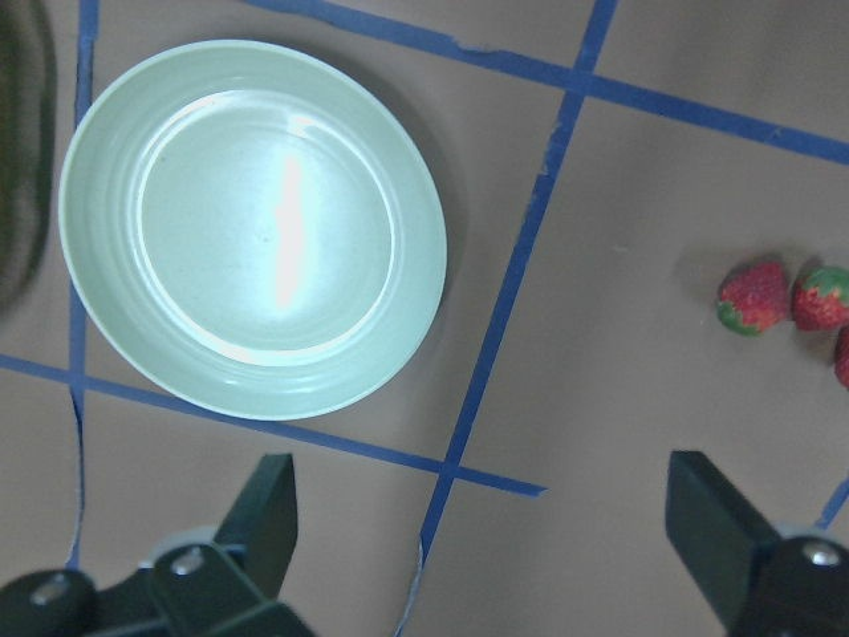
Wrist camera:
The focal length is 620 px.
Planning a pinch grasp on the plate: how wide is it? Say it as you would aloud. Twenty centimetres.
Depth to the plate, please. Say it as you would aloud. Thirty-three centimetres.
